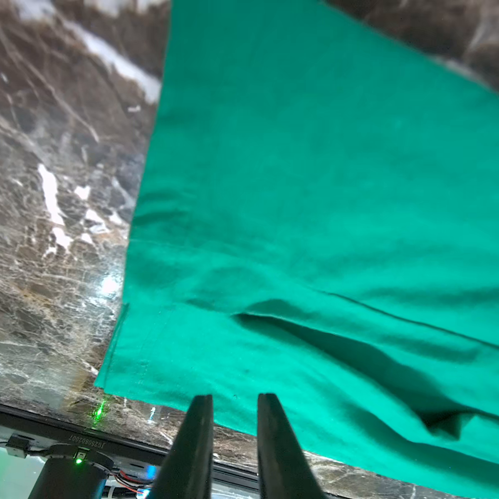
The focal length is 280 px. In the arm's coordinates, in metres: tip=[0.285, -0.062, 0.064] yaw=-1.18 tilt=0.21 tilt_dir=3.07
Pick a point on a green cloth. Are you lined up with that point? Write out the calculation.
Green cloth: at (382, 260)
Going straight down, the gripper lands at: (243, 302)
Error right in the picture ≈ 0.055 m
Error up in the picture ≈ 0.027 m
Picture right, in the arm's axes = (cos(yaw), sin(yaw)) = (cos(-1.18), sin(-1.18)) = (0.381, -0.925)
Picture up, in the arm's axes = (-sin(yaw), cos(yaw)) = (0.925, 0.381)
Move = error right × picture right + error up × picture up = 0.055 × (0.381, -0.925) + 0.027 × (0.925, 0.381) = (0.046, -0.041) m
Goal = tip + move = (0.285, -0.062) + (0.046, -0.041) = (0.331, -0.103) m
Distance to move = √(0.046² + (-0.041)²) = 0.062 m
Lined up (within 0.02 m)? 0.062 ≥ 0.02, so no
